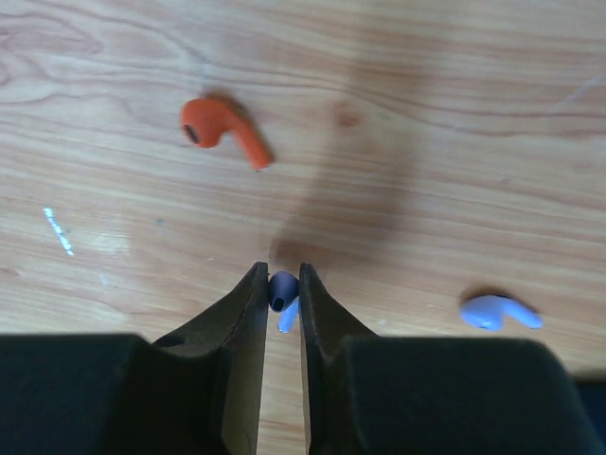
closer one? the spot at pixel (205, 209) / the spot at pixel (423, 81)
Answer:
The spot at pixel (423, 81)
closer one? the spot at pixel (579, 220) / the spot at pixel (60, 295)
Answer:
The spot at pixel (579, 220)
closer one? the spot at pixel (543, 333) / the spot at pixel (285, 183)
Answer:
The spot at pixel (285, 183)
